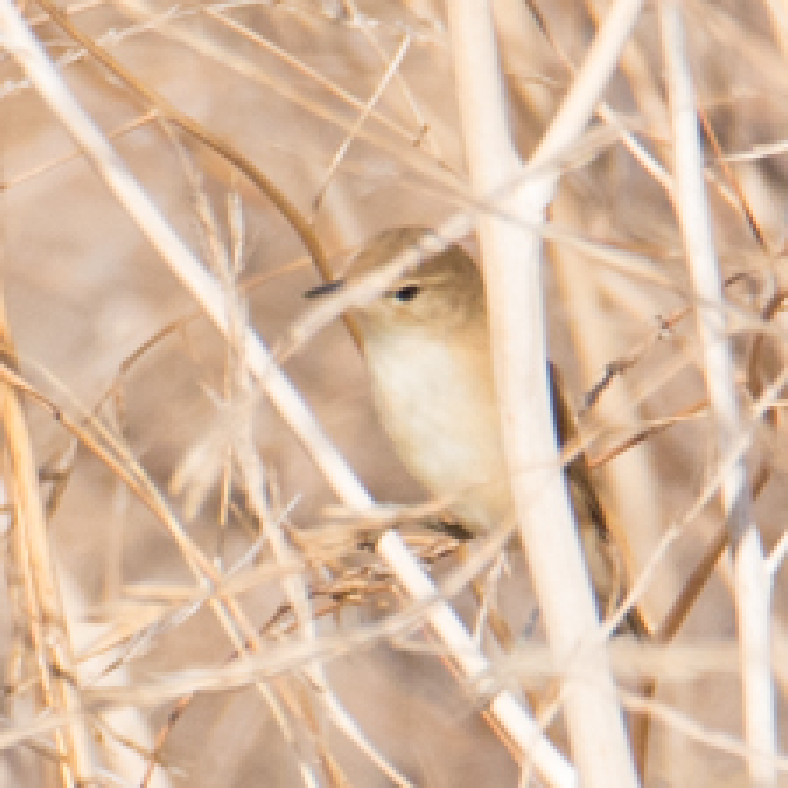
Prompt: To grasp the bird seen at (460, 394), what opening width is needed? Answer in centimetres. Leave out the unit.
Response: 3.8

